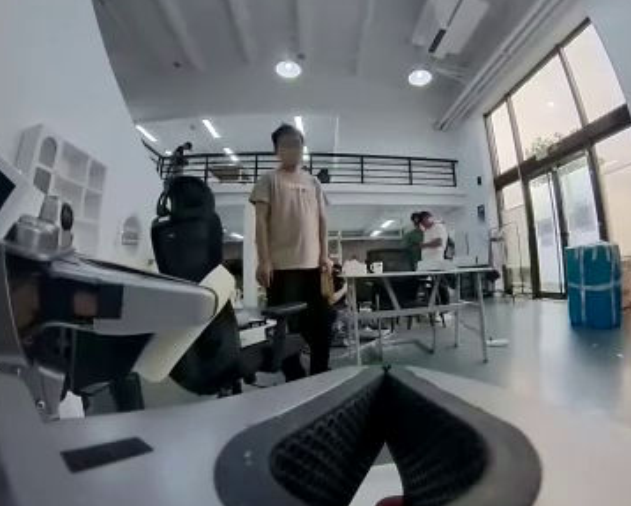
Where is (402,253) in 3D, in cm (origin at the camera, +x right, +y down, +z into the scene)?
(85.9, 0.5, 254.5)

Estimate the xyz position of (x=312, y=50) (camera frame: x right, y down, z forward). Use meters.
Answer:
(-0.312, -5.022, 5.747)

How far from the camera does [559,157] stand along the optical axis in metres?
2.988

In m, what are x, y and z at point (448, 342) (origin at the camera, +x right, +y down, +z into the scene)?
(1.267, 0.915, 2.333)

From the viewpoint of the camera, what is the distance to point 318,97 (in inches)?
254.56

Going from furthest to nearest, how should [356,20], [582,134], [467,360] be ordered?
[356,20], [582,134], [467,360]

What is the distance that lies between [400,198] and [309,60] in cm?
438.5

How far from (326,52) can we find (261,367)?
719.3 centimetres

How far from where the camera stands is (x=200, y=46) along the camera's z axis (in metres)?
5.828

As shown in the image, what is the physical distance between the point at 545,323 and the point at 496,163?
13.535ft

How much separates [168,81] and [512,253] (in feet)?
31.996

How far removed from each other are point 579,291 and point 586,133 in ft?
8.406

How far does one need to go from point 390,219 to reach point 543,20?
5927 mm

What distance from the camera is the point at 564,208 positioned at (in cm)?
304.5

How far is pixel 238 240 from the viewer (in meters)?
7.887

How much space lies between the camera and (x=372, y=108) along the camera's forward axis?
20.963 feet

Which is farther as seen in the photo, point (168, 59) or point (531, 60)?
point (168, 59)

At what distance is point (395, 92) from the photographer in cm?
628.0

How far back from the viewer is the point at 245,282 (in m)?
6.437

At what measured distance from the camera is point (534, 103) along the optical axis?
11.175 feet

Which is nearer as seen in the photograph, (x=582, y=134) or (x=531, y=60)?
(x=582, y=134)

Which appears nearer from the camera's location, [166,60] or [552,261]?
[552,261]

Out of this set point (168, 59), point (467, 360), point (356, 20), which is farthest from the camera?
point (168, 59)
